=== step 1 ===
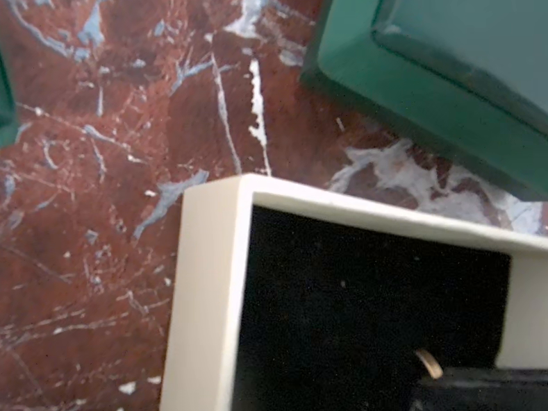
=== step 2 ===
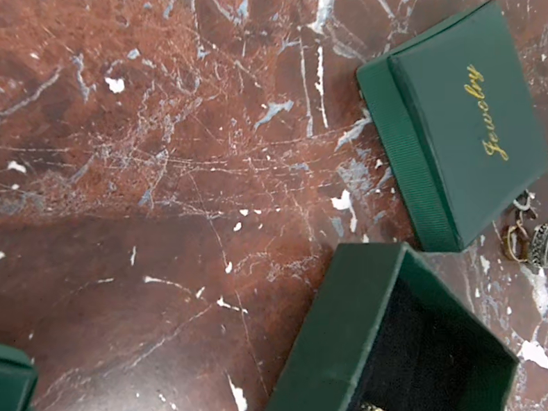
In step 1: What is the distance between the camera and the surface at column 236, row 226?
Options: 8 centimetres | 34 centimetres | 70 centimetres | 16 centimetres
8 centimetres
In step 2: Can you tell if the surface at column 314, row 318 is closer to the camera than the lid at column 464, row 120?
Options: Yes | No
Yes
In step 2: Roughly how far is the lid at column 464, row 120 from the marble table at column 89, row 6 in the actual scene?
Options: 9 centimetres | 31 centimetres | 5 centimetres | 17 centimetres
17 centimetres
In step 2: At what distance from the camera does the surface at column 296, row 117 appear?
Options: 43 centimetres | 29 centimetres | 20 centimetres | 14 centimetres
20 centimetres
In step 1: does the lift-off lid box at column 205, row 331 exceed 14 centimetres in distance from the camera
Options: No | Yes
No
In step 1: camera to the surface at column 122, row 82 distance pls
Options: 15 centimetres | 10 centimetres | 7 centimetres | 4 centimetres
10 centimetres
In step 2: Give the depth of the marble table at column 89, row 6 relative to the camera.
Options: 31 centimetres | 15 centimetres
15 centimetres
